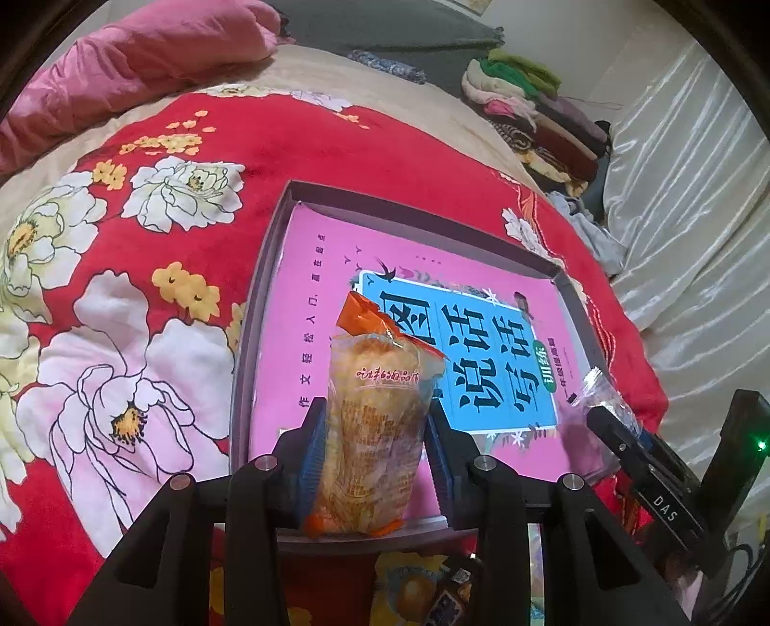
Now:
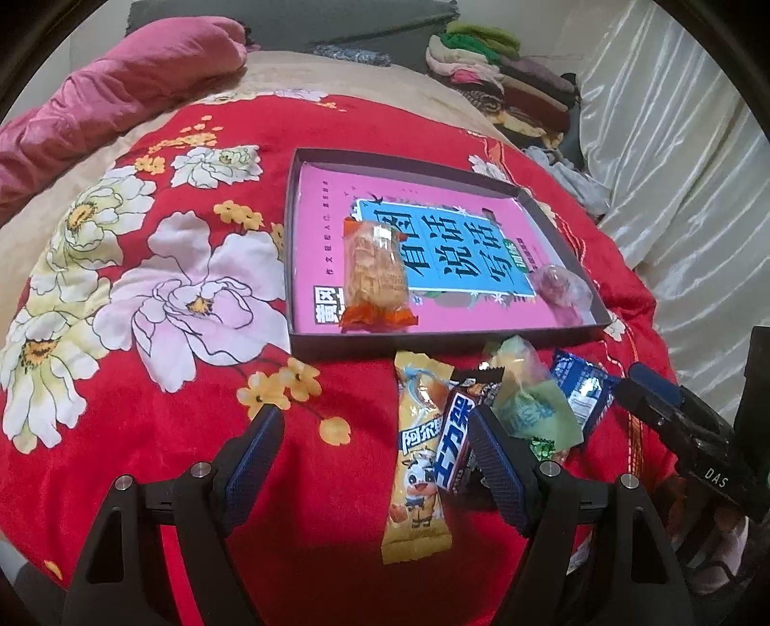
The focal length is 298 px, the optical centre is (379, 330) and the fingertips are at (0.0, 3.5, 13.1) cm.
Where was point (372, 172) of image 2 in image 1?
[386, 226]
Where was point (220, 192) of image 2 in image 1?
[171, 242]
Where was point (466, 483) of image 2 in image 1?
out of view
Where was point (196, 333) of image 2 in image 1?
[118, 490]
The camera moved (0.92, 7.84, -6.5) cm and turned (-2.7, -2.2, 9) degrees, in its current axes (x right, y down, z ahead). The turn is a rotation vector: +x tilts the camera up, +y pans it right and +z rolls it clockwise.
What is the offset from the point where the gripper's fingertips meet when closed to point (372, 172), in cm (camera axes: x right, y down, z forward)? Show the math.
In image 1: (386, 226)
Lens distortion: too large to triangulate
Depth by eye: about 29.9 cm
Right of the camera: about -0.8 cm
Down from the camera: about -17.6 cm
Offset = (right, down, depth) - fingertips = (-0.8, -17.6, 29.9) - (0.0, 3.5, 13.1) = (-0.8, -21.1, 16.8) cm
Between the fingers? no
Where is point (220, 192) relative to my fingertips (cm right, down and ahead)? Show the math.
In image 1: (171, 242)
Lens distortion: too large to triangulate
Depth by eye: about 20.7 cm
Right of the camera: about -13.5 cm
Down from the camera: about -11.7 cm
Offset = (right, down, depth) - fingertips = (-13.5, -11.7, 20.7) - (0.0, 3.5, 13.1) = (-13.5, -15.2, 7.6) cm
Between the fingers? no
